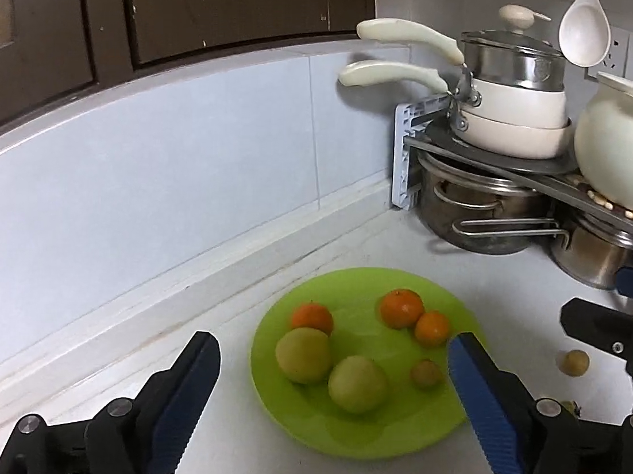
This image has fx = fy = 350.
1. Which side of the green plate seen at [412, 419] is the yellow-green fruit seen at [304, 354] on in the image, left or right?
Left
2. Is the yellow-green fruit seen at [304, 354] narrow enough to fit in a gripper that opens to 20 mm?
No
